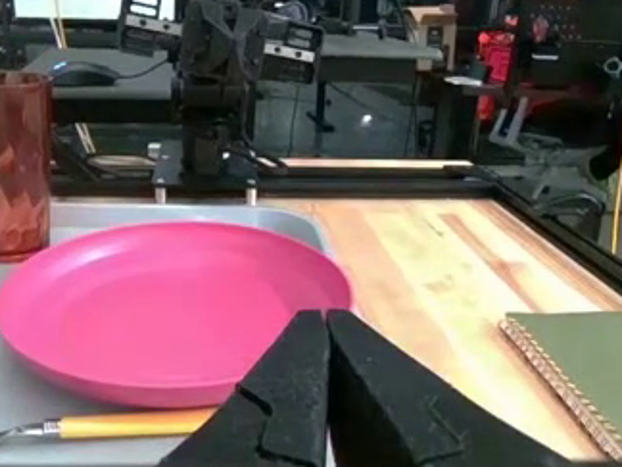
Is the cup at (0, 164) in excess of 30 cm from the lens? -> yep
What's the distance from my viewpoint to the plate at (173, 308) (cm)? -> 48.5
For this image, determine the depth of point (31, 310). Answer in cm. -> 42.8
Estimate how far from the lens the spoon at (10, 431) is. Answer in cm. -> 34.5
